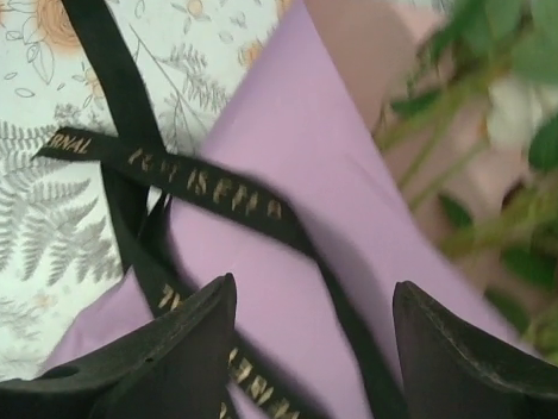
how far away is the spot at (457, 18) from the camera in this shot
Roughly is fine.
8 in.
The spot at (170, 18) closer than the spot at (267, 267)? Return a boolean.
False
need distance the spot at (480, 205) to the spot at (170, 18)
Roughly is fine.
8 in.
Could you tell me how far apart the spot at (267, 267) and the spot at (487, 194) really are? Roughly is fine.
5 in.
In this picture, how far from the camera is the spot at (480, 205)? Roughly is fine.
10 in.
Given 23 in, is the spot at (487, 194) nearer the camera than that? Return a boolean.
True
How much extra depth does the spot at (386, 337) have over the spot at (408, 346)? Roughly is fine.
4 in.
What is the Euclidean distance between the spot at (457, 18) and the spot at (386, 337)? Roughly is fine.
6 in.
